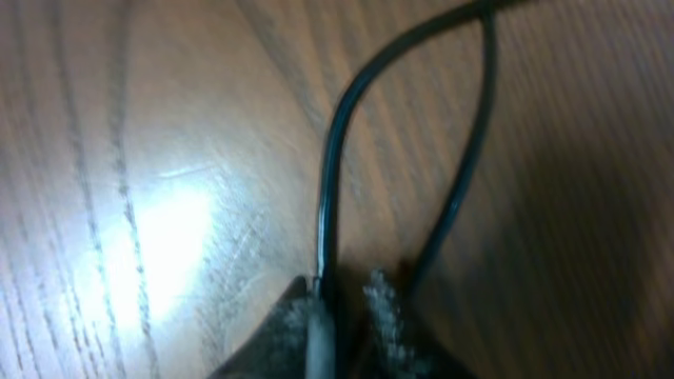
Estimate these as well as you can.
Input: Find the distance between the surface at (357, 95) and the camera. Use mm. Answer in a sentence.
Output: The camera is 115mm from the surface at (357, 95).
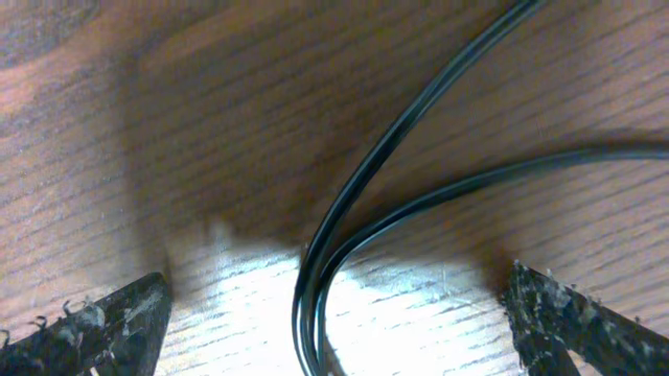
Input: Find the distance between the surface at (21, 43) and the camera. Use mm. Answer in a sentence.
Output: The camera is 79mm from the surface at (21, 43).
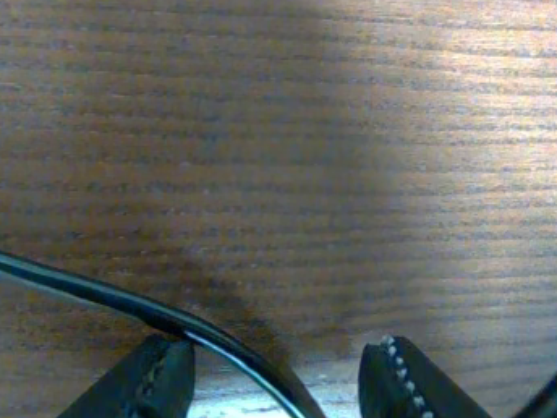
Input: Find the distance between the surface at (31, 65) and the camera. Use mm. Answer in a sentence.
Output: The camera is 87mm from the surface at (31, 65).
